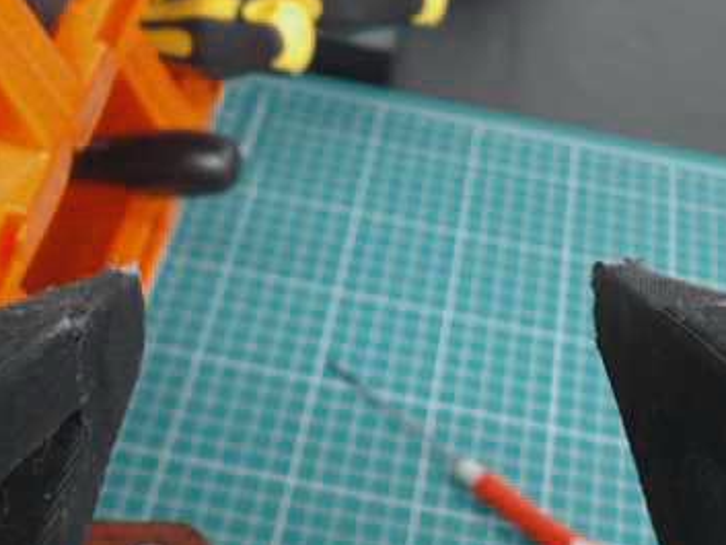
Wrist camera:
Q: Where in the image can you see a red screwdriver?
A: (556,535)
